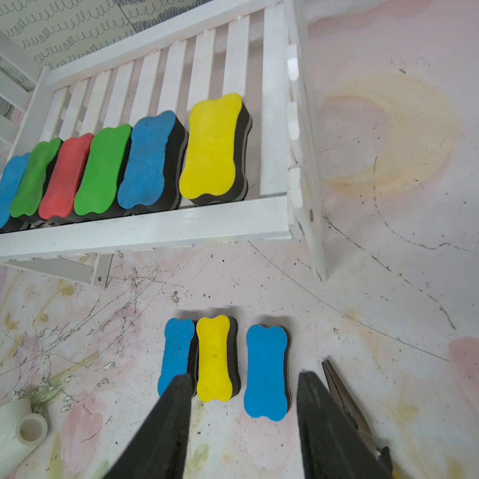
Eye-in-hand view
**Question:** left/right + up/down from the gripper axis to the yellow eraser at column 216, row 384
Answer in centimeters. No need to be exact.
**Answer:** 2 to the left, 14 down

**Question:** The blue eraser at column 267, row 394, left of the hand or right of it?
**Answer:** right

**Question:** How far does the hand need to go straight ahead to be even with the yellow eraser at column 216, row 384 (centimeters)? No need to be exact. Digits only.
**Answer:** 10

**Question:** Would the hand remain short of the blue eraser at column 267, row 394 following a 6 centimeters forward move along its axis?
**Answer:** Yep

